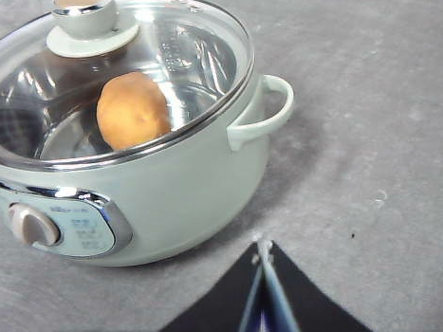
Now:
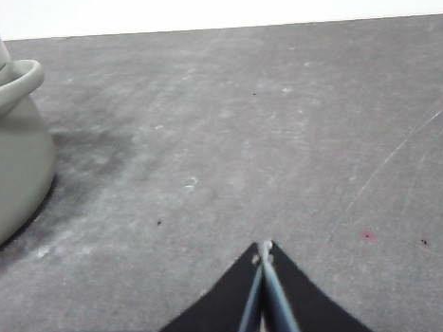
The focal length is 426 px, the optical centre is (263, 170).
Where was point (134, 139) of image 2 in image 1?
[325, 126]
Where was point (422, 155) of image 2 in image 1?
out of view
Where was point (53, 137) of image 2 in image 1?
hidden
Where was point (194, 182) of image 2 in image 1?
[384, 197]
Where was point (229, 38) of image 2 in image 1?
[420, 0]
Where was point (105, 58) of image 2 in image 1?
[290, 2]
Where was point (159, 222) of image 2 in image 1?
[353, 235]
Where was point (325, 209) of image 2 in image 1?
out of view
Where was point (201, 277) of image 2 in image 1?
[393, 308]
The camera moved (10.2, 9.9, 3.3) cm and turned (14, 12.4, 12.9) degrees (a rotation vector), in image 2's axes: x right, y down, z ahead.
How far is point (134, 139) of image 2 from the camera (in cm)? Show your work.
In image 1: (325, 126)
Lens distortion: small
With the camera's turn undone = (325, 126) rotated by (-14, -12.4, -12.9) degrees = (233, 228)
Shift in x = 233 - 134 = 99 px
Pixels from centre = 233 - 263 = -30 px
Depth = (focal length * move right - pixels from centre * move ahead) / shift = (426 * 10.2 - (-30) * 3.3) / 99 = (4345.2 - (-99)) / 99 = 4444.2 / 99 = 44.9 cm
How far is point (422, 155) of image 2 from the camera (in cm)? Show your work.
In image 1: out of view, so can't triangulate
Depth by eye ~ 37.1 cm
